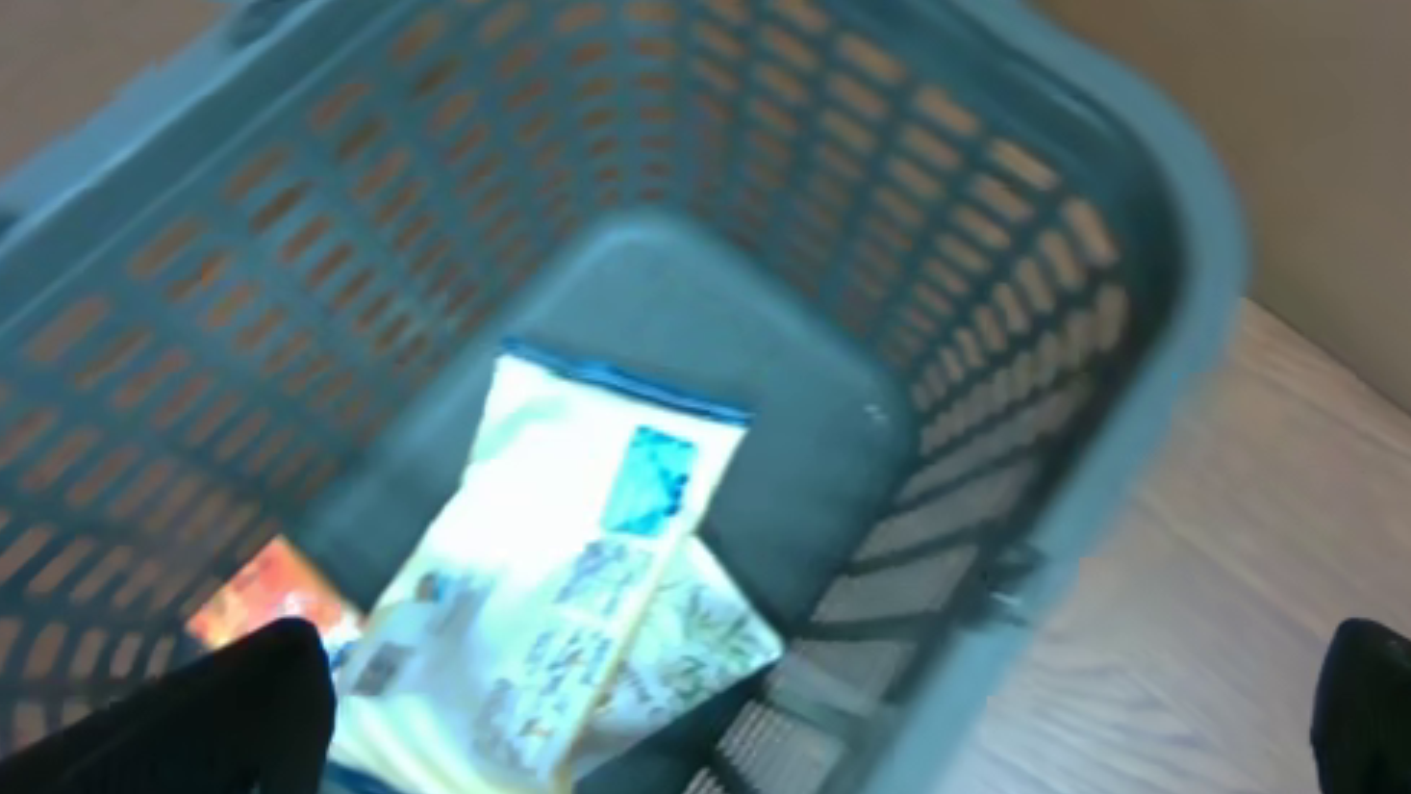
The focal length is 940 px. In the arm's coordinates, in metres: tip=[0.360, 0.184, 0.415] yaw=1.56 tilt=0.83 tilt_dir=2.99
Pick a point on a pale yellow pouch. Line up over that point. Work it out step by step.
Pale yellow pouch: at (558, 581)
Where the gripper would land: (677, 691)
Error right in the image ~ -0.058 m
Error up in the image ~ 0.046 m
Image right, in the arm's axes = (cos(yaw), sin(yaw)) = (cos(1.56), sin(1.56)) = (0.011, 1.000)
Image up, in the arm's axes = (-sin(yaw), cos(yaw)) = (-1.000, 0.011)
Move = error right * image right + error up * image up = -0.058 * (0.011, 1.000) + 0.046 * (-1.000, 0.011) = (-0.047, -0.057) m
Target = tip + move = (0.360, 0.184) + (-0.047, -0.057) = (0.313, 0.127) m
Length of the move = sqrt((-0.047)**2 + (-0.057)**2) = 0.074 m
Lined up already (within 0.02 m)? 0.074 >= 0.02, so no
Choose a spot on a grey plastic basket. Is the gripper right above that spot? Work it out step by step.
Grey plastic basket: at (1149, 151)
Where the gripper would land: (677, 691)
Error right in the image ~ 0.133 m
Error up in the image ~ 0.162 m
Image right, in the arm's axes = (cos(yaw), sin(yaw)) = (cos(1.56), sin(1.56)) = (0.011, 1.000)
Image up, in the arm's axes = (-sin(yaw), cos(yaw)) = (-1.000, 0.011)
Move = error right * image right + error up * image up = 0.133 * (0.011, 1.000) + 0.162 * (-1.000, 0.011) = (-0.161, 0.135) m
Target = tip + move = (0.360, 0.184) + (-0.161, 0.135) = (0.199, 0.319) m
Length of the move = sqrt((-0.161)**2 + 0.135**2) = 0.210 m
Lined up (within 0.02 m)? 0.210 >= 0.02, so no
